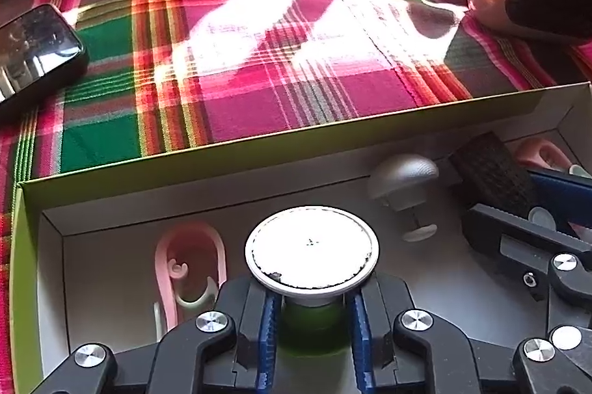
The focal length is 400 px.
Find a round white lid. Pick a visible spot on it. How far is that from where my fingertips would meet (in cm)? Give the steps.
Where the fingertips would meet: pixel (309, 246), depth ≈ 13.1 cm
Round white lid: pixel (304, 252), depth ≈ 9.7 cm
Ahead = object depth - fingertip depth = 9.7 - 13.1 = -3.4 cm
Right of the fingertips ≈ -0.1 cm
Down from the fingertips ≈ -0.7 cm
Total distance = sqrt(ahead^2 + right^2 + down^2) = sqrt((-3.4)^2 + (-0.1)^2 + (-0.7)^2) = 3.5 cm
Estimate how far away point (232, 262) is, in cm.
12.6
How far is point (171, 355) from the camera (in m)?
0.066
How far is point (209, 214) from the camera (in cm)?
13.5
